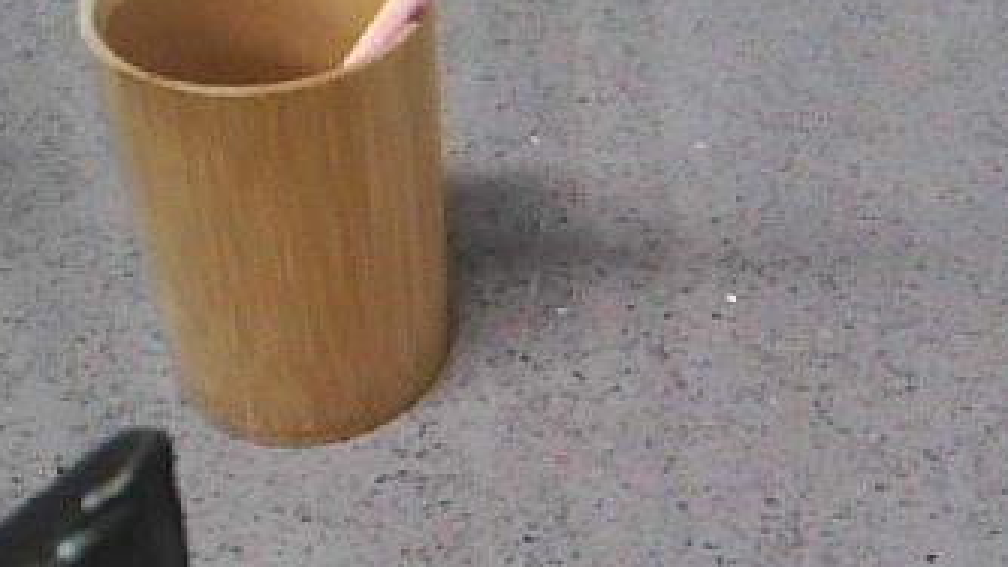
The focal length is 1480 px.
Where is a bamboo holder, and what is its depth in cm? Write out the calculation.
Pixel: (279, 167)
Opposite edges: (138, 213), (437, 131)
Apparent size = sqrt((437 - 138)^2 + (213 - 131)^2) = 310 px
Physical size ≈ 7.5 cm
Depth = focal length * physical size / apparent size = 1480 * 7.5 / 310 = 35.8 cm
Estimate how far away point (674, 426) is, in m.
0.429
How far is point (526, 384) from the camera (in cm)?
43.8
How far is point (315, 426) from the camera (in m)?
0.410
